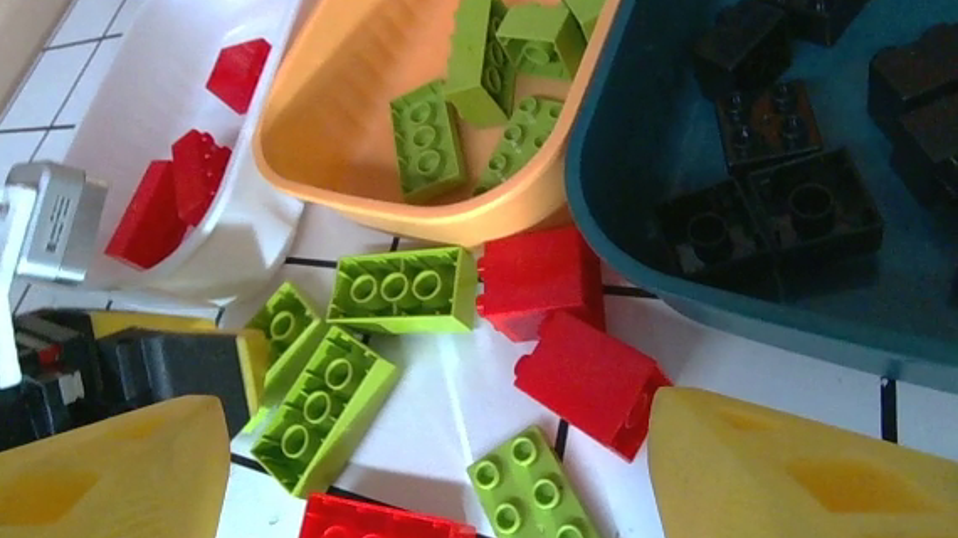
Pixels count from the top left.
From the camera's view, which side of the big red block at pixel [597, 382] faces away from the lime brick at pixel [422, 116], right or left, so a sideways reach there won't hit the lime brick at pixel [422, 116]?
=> right
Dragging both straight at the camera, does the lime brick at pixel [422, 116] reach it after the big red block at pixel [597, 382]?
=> yes
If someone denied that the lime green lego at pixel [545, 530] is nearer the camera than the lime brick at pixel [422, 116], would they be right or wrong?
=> wrong
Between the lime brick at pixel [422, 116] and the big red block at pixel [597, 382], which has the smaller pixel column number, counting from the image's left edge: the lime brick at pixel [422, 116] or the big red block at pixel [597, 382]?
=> the lime brick
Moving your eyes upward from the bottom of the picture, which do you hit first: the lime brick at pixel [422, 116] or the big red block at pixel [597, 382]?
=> the big red block
